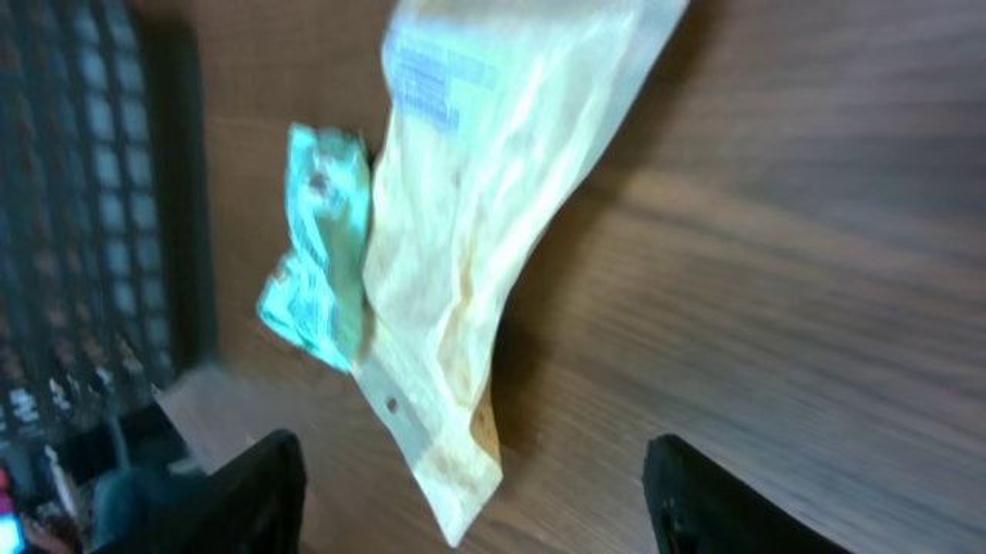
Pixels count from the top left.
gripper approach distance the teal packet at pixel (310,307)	16.4 cm
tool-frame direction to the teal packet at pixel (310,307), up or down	down
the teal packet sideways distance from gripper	left 9.7 cm
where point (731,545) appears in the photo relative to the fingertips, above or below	below
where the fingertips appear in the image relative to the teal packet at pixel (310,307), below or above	below
